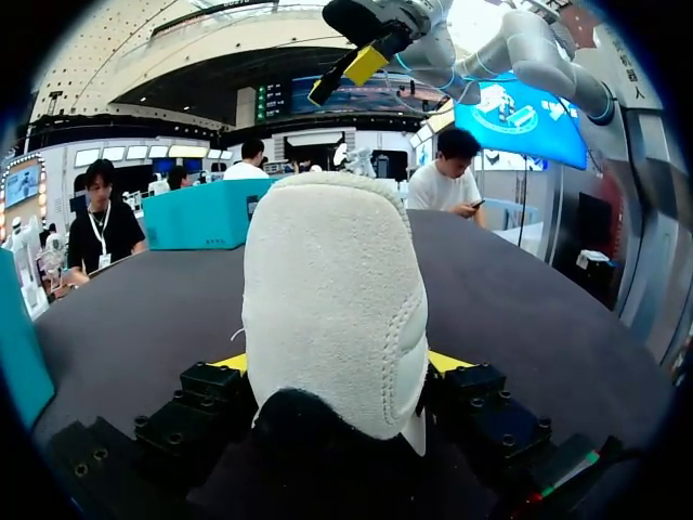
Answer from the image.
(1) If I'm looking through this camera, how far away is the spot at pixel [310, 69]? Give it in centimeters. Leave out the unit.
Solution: 455.5
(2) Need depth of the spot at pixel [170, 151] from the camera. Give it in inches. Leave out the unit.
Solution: 180.4
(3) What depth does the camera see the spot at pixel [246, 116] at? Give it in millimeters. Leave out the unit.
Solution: 5713
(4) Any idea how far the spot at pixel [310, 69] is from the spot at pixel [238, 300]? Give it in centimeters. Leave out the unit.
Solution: 699.0
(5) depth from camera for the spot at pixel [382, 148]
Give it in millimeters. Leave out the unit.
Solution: 6185
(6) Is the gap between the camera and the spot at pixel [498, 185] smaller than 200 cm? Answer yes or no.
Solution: no
